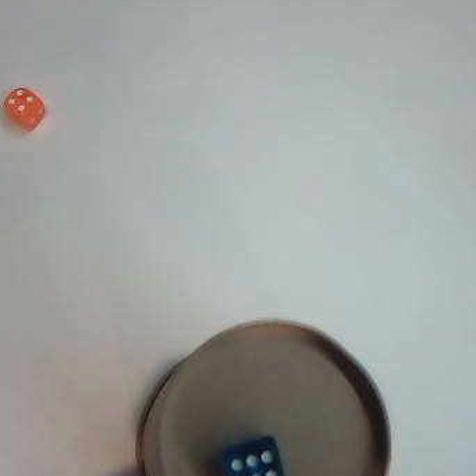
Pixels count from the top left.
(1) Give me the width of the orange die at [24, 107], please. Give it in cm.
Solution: 1.6 cm
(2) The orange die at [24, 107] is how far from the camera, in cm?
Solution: 24.9 cm
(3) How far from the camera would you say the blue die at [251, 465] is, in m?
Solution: 0.133 m
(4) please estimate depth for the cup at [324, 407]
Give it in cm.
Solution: 14.4 cm
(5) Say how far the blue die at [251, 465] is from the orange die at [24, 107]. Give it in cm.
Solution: 17.6 cm
